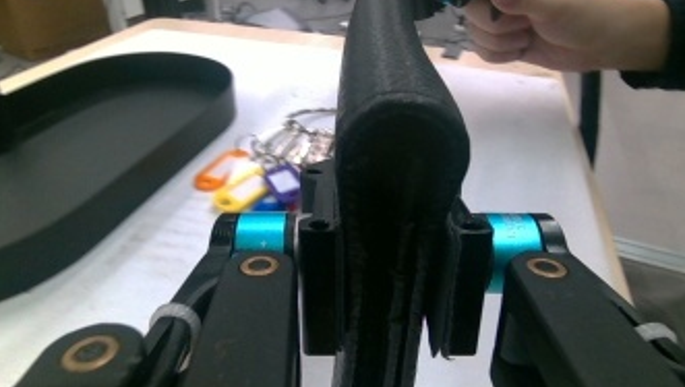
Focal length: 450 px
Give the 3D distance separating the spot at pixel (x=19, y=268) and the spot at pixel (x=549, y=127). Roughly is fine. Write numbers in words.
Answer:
Three hundred eighty-six millimetres.
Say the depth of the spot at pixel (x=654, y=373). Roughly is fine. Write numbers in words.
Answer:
Fifty-two millimetres.
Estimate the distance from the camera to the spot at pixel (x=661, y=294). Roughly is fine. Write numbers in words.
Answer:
Three hundred twenty-three millimetres.
